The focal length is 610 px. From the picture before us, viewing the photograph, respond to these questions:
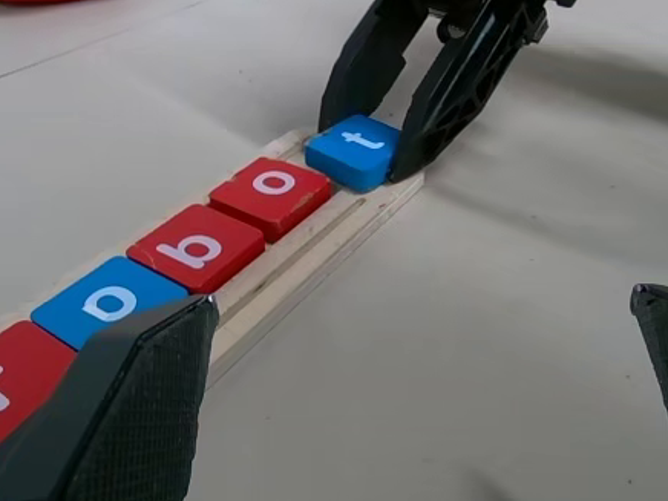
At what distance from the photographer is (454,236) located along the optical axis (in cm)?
20.3

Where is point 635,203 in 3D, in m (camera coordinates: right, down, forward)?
(0.111, -0.018, 0.214)

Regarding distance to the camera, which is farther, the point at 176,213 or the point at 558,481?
the point at 176,213

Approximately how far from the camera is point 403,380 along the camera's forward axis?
0.510ft

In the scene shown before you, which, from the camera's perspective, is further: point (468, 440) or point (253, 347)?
point (253, 347)

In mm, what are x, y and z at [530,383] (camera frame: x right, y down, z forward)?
(52, 35, 153)

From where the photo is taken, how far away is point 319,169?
223 mm

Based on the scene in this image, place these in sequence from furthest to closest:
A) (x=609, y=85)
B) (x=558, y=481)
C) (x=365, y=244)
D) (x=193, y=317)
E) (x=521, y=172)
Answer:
(x=609, y=85) → (x=521, y=172) → (x=365, y=244) → (x=558, y=481) → (x=193, y=317)

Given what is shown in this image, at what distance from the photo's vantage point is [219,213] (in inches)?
7.81

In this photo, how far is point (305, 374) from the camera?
15.8cm

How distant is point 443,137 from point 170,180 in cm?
10.5

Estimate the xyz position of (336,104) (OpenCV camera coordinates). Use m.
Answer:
(0.002, -0.056, 0.236)

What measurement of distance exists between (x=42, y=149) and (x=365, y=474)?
0.20 metres

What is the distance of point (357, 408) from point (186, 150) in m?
0.15

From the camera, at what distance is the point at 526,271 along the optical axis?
18.7 centimetres

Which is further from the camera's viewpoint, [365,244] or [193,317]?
[365,244]

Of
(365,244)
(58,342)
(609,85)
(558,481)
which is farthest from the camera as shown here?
(609,85)

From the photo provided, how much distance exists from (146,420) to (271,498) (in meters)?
0.07

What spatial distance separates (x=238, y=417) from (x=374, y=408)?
34 millimetres

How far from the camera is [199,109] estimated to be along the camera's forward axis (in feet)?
0.91

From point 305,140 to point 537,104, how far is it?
113mm

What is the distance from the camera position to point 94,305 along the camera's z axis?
16.7 cm

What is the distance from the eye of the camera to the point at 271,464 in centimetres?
13.7
